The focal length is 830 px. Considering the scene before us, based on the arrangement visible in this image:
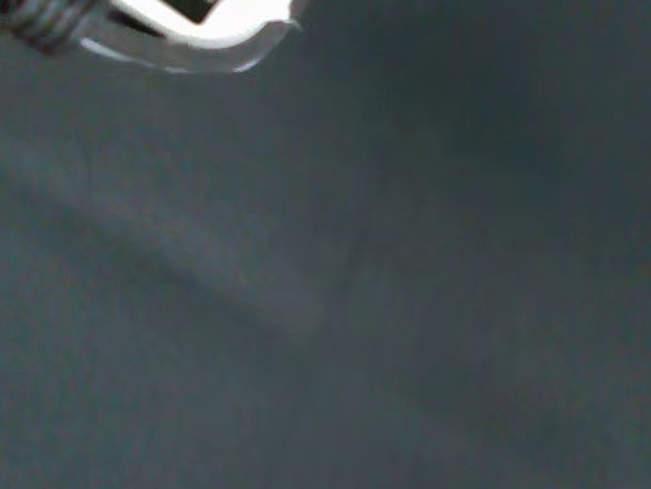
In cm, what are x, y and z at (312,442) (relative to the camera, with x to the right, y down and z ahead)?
(-0.6, 8.7, 36.2)

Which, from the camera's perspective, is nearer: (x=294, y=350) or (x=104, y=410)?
(x=104, y=410)

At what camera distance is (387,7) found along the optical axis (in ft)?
1.527

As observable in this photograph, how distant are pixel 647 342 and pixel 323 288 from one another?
0.229m

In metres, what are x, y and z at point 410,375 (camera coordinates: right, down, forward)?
(0.041, 0.064, 0.400)

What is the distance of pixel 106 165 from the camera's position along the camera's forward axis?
35.2 centimetres

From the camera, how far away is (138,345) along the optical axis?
33.6 cm

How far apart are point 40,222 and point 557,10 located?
370 millimetres

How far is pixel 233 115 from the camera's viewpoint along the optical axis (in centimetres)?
39.2

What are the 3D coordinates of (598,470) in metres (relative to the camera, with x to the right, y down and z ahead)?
(0.149, 0.124, 0.446)

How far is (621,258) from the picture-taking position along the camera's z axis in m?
0.510

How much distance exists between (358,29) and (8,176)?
204mm

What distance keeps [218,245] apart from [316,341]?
0.062 m

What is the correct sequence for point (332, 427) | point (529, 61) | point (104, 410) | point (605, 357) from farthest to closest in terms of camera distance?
point (529, 61) > point (605, 357) > point (332, 427) > point (104, 410)

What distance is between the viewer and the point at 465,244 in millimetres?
444

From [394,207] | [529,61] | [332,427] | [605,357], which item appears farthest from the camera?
[529,61]

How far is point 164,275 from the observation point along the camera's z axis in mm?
350

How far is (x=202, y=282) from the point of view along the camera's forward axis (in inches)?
14.10

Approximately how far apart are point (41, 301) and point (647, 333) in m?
0.355

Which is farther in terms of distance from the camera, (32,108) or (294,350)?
(294,350)

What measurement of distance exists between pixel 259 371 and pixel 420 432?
8.8 cm

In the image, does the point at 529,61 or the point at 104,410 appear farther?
the point at 529,61

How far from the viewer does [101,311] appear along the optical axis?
1.091 feet
